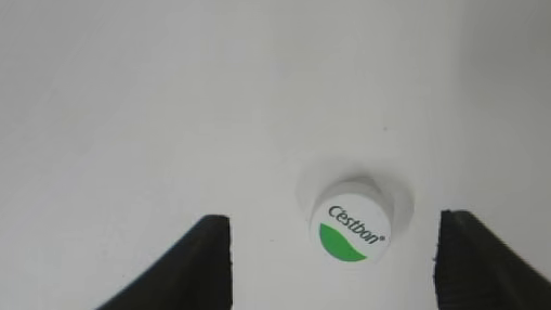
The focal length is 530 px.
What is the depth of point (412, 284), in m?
0.225
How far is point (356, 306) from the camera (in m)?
0.229
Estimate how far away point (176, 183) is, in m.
0.216
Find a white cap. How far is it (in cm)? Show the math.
Position in the image: (352, 215)
Opposite edges: (311, 221), (391, 221)
Size in pixels = 391 - 311 = 80 px
True size ≈ 3.0 cm
Distance from the camera = focal length × true size / size in pixels = 530 × 3.0 / 80 = 19.9 cm
